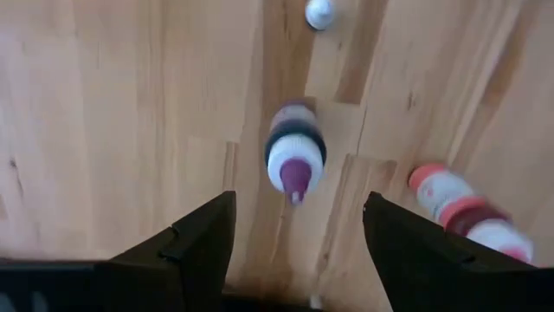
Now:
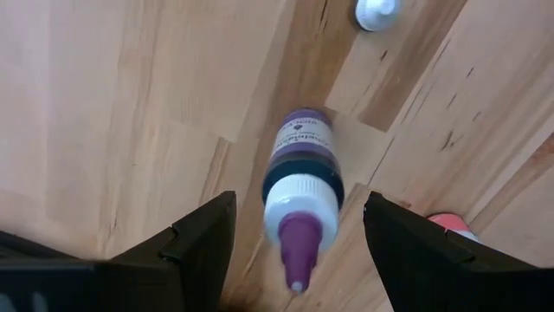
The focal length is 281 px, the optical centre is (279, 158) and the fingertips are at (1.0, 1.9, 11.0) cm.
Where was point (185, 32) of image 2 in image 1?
[184, 64]
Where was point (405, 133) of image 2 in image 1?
[374, 103]
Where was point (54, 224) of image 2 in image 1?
[100, 251]
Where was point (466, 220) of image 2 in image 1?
[448, 163]
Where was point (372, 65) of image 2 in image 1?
[333, 56]
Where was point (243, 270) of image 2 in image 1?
[271, 256]
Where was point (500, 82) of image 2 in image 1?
[436, 47]
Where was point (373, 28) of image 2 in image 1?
[321, 26]
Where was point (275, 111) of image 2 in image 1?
[267, 110]
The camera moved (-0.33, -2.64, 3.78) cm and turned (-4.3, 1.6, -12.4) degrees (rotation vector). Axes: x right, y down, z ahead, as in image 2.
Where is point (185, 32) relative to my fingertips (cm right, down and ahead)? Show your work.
Match in image 1: (184, 64)
Lens distortion: small
With the camera's turn undone = (184, 64) rotated by (4.3, -1.6, 12.4) degrees = (198, 19)
Parallax in x = 198 - 185 = 13 px
Pixels from centre = 198 - 279 = -81 px
Depth = (focal length * move right - pixels from centre * move ahead) / parallax = (281 * (-0.33) - (-81) * 3.78) / 13 = (-92.73 - (-306.18)) / 13 = 213.45 / 13 = 16.4 cm
Right of the camera = (x - centre x) * depth / focal length = (185 - 279) * 16.4 / 281 = -5.5 cm
Down from the camera = (y - centre y) * depth / focal length = (32 - 158) * 16.4 / 281 = -7.4 cm
From the fingertips = (right, down, depth) - fingertips = (-5.5, -7.4, 16.4) - (1.0, 1.9, 11.0) = (-6.5, -9.3, 5.4) cm
Between the fingers? no
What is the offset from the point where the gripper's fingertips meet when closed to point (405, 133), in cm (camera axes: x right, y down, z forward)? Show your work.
Match in image 1: (374, 103)
Lens distortion: small
With the camera's turn undone = (374, 103) rotated by (4.3, -1.6, 12.4) degrees = (379, 103)
Parallax in y = 103 - 133 = -30 px
Pixels from centre = 103 - 158 = -55 px
Depth = (focal length * move down - pixels from centre * move ahead) / parallax = (281 * (-2.64) - (-55) * 3.78) / (-30) = (-741.84 - (-207.9)) / (-30) = -533.94 / (-30) = 17.8 cm
Right of the camera = (x - centre x) * depth / focal length = (405 - 279) * 17.8 / 281 = 8.0 cm
Down from the camera = (y - centre y) * depth / focal length = (133 - 158) * 17.8 / 281 = -1.6 cm
From the fingertips = (right, down, depth) - fingertips = (8.0, -1.6, 17.8) - (1.0, 1.9, 11.0) = (7.0, -3.5, 6.8) cm
Between the fingers? no
